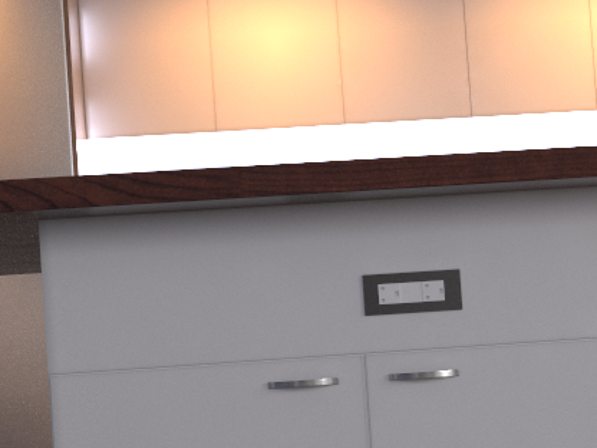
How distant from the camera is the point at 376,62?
4895mm

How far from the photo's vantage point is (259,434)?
2.06 metres

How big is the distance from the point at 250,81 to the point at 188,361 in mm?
2879

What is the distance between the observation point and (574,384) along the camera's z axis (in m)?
2.12

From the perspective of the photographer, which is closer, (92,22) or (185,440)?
(185,440)

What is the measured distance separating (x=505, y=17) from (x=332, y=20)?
2.18 ft

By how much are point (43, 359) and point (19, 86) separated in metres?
0.89

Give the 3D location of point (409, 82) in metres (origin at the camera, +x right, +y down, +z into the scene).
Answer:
(0.42, -0.53, 4.90)

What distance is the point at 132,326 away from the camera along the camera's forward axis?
2.06 metres

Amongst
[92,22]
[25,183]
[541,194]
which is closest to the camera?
[25,183]

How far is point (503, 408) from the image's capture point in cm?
210

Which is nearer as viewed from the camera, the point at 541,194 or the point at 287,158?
the point at 541,194

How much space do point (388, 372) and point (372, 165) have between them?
13.6 inches

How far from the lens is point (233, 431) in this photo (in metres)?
2.05

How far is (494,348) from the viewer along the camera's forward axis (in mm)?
2111

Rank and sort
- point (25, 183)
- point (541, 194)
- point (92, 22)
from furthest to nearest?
point (92, 22), point (541, 194), point (25, 183)

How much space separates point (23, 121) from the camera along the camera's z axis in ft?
13.6

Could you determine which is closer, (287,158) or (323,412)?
(323,412)

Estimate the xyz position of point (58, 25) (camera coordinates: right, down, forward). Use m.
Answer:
(-0.79, -0.65, 4.20)

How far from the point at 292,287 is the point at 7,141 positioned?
2.26m

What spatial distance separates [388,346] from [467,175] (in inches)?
12.2

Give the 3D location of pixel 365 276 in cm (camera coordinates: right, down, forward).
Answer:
(11, 9, 210)

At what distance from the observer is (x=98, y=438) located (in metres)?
2.03
